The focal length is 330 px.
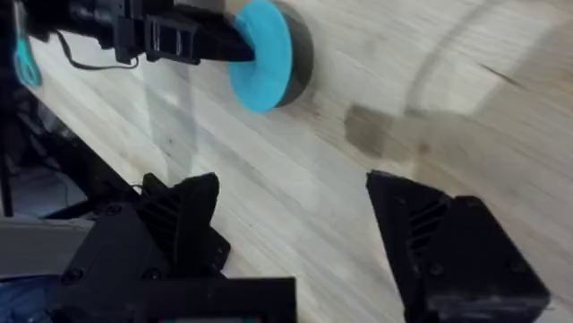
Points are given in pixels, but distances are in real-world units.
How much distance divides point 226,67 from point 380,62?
0.633 feet

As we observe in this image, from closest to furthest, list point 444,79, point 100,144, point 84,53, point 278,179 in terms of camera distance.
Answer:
point 444,79
point 278,179
point 84,53
point 100,144

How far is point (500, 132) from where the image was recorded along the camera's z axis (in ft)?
0.88

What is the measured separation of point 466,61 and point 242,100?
0.23 meters

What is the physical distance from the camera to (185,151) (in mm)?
497

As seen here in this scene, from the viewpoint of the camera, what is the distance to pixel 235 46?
342 mm

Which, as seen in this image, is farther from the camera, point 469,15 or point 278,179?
point 278,179

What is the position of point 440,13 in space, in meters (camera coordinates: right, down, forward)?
(0.122, -0.116, 0.266)

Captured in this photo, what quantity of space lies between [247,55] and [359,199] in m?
0.20

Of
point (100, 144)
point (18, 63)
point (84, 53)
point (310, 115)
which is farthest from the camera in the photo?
point (18, 63)

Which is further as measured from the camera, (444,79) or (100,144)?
(100,144)

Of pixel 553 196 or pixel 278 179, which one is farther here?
pixel 278 179

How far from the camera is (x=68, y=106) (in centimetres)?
66.0

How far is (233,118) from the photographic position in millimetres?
425

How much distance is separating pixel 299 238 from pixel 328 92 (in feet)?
0.63

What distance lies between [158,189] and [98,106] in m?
0.20

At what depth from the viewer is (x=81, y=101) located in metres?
0.63

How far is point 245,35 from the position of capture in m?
0.36

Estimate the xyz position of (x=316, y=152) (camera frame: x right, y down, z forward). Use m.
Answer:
(0.029, -0.004, 0.370)

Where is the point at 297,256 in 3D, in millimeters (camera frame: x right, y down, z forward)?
(10, 132, 436)

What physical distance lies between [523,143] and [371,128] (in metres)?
0.12

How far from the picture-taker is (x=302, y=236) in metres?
0.42

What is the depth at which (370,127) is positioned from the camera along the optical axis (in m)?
0.33
